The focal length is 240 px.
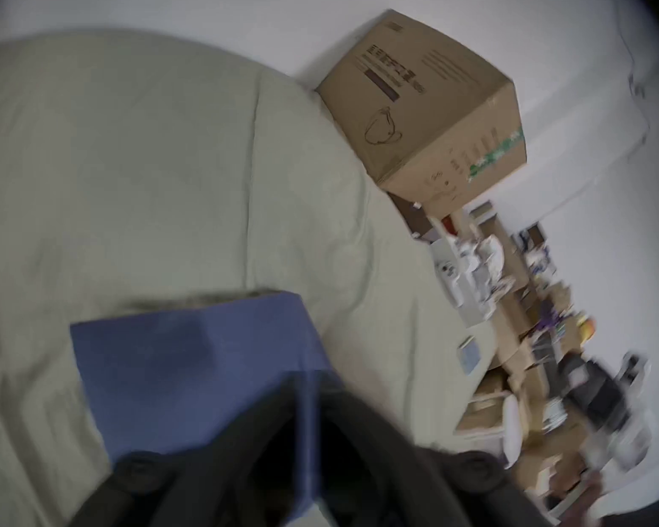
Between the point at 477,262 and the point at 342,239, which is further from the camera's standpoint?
the point at 477,262

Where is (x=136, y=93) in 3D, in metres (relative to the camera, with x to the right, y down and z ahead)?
(-0.310, -0.292, 0.247)

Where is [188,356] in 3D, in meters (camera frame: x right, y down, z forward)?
(-0.098, 0.065, 0.142)

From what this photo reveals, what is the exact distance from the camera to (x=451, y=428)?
362 millimetres

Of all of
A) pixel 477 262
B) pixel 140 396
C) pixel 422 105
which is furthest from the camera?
pixel 477 262

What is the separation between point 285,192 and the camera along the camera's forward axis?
0.36m

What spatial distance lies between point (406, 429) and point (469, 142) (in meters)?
0.70

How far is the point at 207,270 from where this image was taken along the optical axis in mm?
218

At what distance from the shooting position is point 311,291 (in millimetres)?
296

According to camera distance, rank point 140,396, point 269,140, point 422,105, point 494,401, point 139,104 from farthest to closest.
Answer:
point 494,401, point 422,105, point 269,140, point 139,104, point 140,396

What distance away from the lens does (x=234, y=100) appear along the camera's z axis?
16.19 inches

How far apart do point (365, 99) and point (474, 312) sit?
0.75 meters

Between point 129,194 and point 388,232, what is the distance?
0.49 metres

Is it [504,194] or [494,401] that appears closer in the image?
[494,401]

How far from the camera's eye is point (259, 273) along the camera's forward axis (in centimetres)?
25.8

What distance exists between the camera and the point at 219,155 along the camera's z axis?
0.30m

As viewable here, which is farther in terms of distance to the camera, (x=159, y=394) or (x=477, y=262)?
(x=477, y=262)

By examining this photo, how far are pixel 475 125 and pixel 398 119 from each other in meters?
0.22

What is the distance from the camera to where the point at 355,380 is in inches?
10.73

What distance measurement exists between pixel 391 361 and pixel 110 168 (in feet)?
1.48

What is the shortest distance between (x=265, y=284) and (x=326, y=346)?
101 mm

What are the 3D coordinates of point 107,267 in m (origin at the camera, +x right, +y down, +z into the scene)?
(-0.191, 0.001, 0.150)

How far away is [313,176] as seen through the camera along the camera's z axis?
1.449 ft
